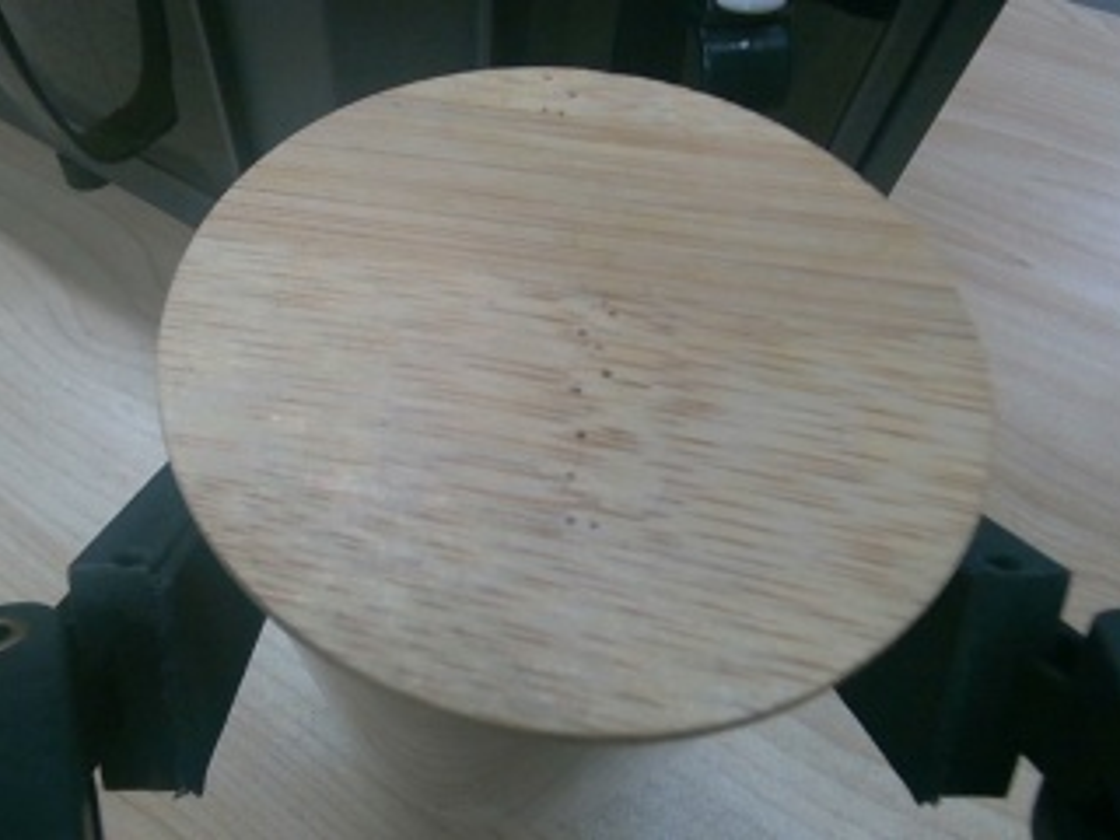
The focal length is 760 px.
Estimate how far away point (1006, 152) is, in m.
0.253
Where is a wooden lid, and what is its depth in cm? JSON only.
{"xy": [568, 397], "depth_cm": 6.1}
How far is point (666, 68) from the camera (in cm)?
14.4
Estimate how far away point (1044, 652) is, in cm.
6.7
